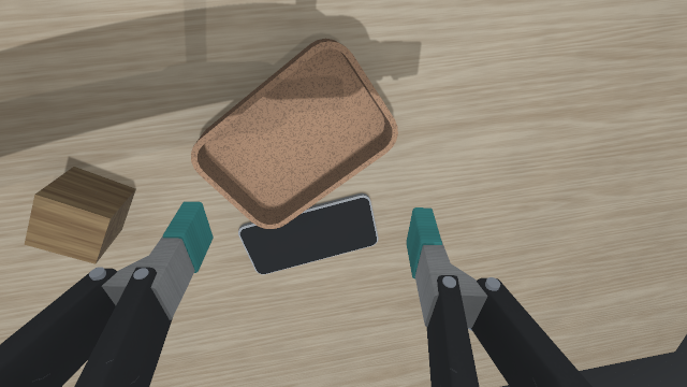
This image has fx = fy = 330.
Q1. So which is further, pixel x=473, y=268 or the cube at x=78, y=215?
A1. Pixel x=473, y=268

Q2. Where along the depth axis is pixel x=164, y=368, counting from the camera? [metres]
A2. 0.459 m

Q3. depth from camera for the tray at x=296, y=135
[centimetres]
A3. 32.2 cm

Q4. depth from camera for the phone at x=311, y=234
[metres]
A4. 0.375 m

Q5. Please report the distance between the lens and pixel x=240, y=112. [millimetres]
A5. 276 mm

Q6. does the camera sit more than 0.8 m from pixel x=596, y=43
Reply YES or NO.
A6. NO

